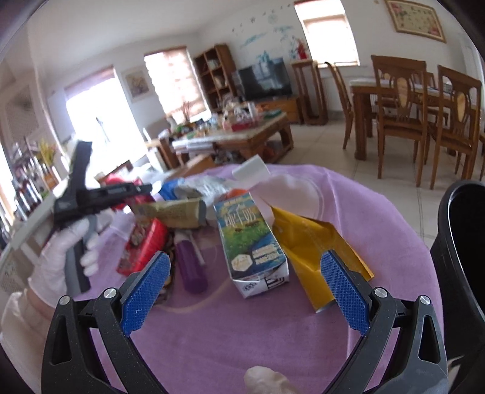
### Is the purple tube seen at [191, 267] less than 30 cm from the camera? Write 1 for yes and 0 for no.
1

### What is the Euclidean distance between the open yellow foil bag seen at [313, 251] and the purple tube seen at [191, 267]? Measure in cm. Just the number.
10.9

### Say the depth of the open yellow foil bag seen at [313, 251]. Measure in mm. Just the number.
143

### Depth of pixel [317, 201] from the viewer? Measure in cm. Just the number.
23.1

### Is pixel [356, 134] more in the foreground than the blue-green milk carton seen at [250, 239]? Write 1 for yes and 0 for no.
0

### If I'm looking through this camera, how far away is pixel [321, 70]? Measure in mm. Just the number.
2315

